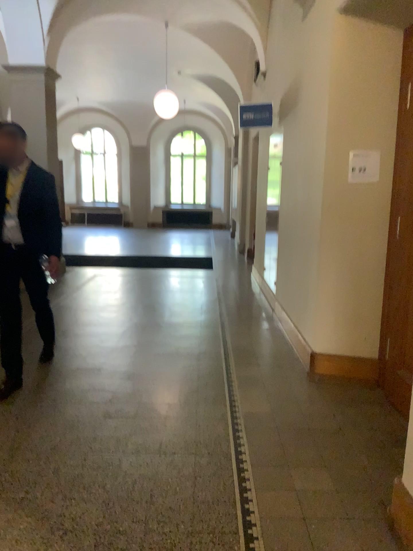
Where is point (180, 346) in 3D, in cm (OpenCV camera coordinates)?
(-23, 72, 428)

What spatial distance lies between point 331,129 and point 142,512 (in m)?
2.75

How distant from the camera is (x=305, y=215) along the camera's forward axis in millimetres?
3912

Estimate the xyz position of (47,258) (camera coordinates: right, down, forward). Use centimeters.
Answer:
(-115, -8, 333)

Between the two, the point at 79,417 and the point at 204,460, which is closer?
the point at 204,460

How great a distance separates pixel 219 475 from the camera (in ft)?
7.69

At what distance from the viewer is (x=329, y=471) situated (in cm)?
239

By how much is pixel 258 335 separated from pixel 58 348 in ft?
6.27

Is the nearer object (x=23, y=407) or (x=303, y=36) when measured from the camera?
(x=23, y=407)

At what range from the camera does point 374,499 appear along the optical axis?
2.18 meters

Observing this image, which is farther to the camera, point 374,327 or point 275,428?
point 374,327

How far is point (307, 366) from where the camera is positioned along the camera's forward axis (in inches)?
144

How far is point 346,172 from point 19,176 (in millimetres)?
2378

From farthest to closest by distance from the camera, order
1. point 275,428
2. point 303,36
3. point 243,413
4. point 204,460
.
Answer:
point 303,36 > point 243,413 > point 275,428 > point 204,460

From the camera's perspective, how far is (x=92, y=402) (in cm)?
314

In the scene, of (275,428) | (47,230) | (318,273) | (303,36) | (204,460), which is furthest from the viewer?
(303,36)

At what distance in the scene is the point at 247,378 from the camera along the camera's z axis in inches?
141

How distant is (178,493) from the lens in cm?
221

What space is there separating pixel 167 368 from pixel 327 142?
2.16 metres

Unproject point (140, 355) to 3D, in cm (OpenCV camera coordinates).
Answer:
(-58, 75, 404)

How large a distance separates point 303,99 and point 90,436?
3.17 meters

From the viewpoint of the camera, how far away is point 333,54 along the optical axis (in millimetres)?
3305

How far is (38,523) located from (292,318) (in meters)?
3.16
